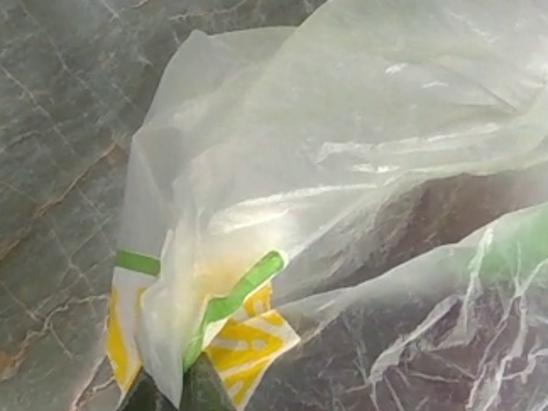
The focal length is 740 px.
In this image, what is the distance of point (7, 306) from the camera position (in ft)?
0.594

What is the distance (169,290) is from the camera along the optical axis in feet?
0.459

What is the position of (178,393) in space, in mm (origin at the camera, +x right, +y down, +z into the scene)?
(-16, 31, 118)

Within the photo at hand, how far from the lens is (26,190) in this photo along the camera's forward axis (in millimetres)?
183

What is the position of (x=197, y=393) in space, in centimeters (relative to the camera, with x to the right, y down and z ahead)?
(-1.3, 3.0, 11.6)

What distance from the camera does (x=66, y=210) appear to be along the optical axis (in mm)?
190

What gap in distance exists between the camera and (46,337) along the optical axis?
0.615ft

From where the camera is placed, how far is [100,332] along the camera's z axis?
0.197m

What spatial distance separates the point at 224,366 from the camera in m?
0.139

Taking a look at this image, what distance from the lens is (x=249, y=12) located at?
0.221m

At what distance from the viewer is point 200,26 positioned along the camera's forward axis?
212 mm
